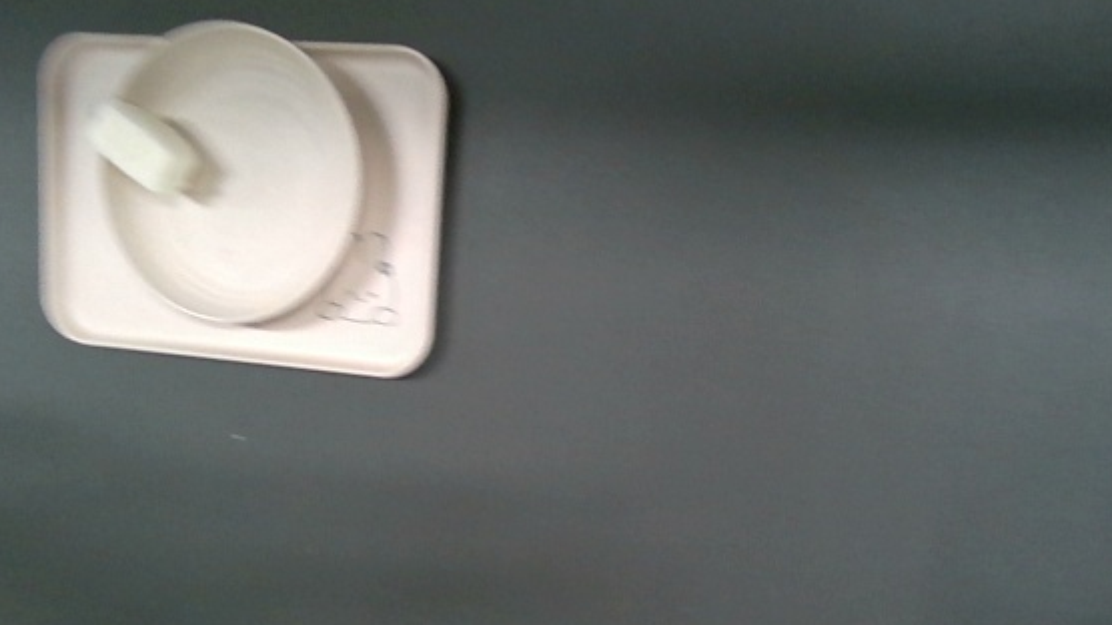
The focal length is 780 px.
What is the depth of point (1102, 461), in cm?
48.0
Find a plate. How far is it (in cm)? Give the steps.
Position in the image: (241, 249)
Opposite edges: (206, 317), (262, 30)
Size in pixels = √((262 - 206)² + (317 - 30)²) = 292 px
True size ≈ 20.4 cm
Distance from the camera = focal length × true size / size in pixels = 780 × 20.4 / 292 = 54.5 cm
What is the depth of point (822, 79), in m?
0.481
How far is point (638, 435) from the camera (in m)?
0.526
